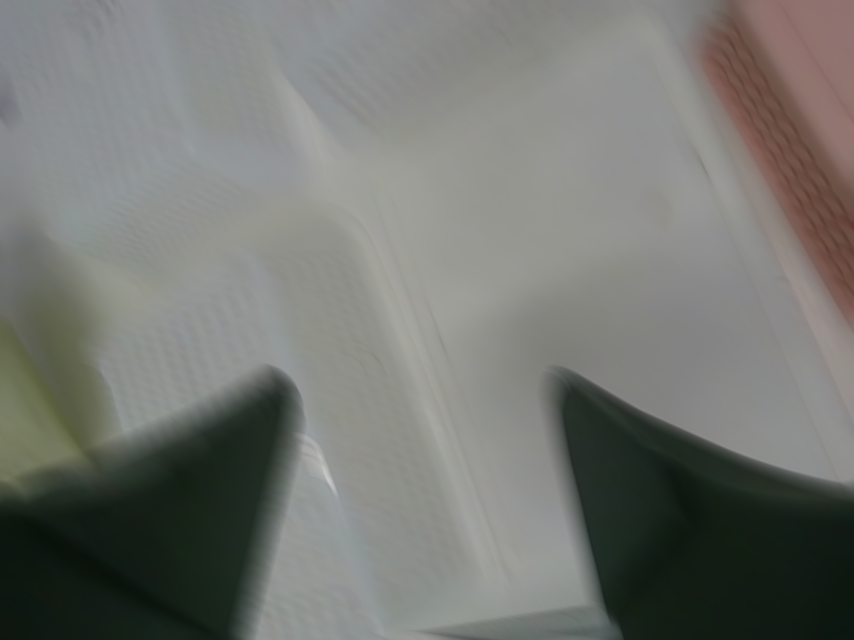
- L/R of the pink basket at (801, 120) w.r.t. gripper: right
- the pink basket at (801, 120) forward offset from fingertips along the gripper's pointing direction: 14.6cm
